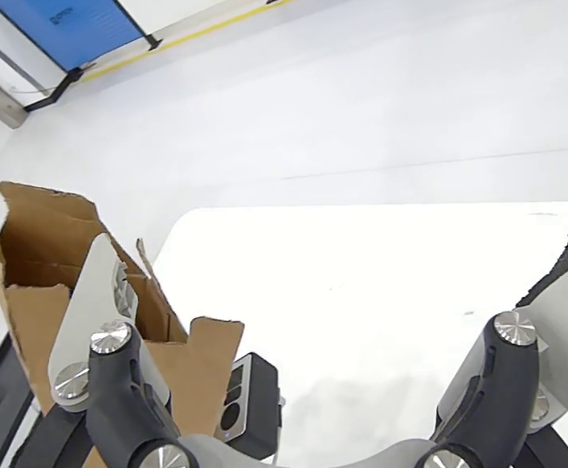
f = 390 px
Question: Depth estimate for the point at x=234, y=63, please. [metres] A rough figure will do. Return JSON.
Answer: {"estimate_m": 2.6}

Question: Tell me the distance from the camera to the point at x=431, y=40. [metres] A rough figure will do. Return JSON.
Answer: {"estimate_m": 1.7}

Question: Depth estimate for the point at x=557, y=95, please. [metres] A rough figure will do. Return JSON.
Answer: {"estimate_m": 1.2}

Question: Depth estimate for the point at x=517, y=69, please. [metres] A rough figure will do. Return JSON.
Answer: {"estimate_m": 1.3}

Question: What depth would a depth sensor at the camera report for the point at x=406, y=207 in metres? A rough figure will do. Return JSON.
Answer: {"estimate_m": 0.5}

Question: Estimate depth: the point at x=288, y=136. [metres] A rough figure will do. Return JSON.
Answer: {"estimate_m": 1.9}

